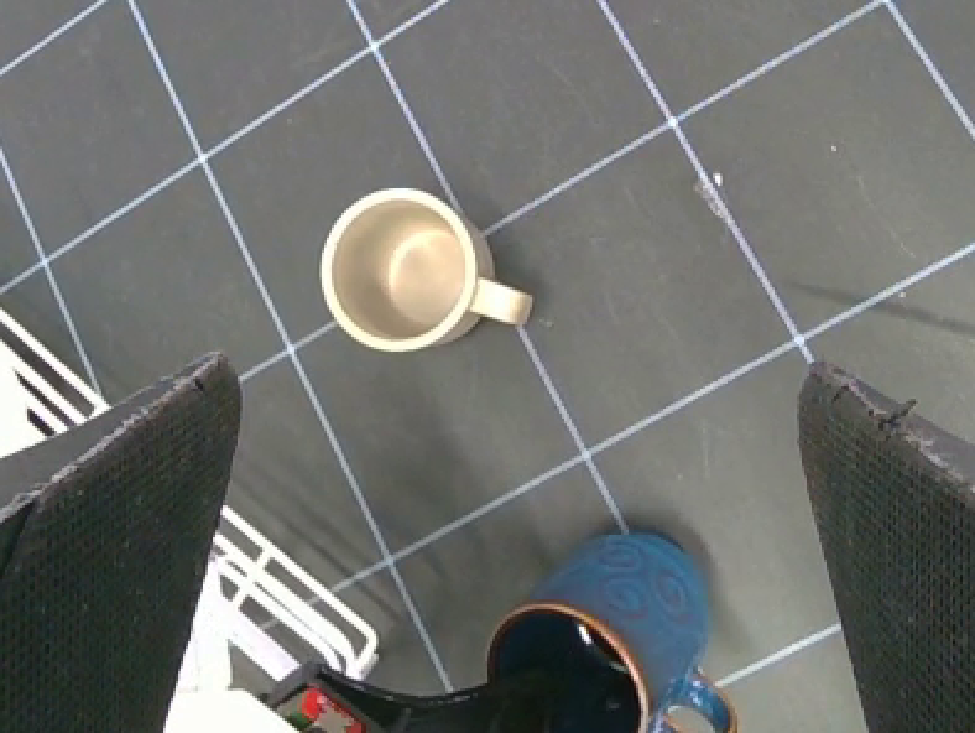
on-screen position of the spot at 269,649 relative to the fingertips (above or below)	below
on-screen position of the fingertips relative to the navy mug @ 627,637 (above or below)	above
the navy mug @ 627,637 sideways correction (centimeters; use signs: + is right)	+3.5
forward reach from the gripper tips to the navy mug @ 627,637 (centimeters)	3.0
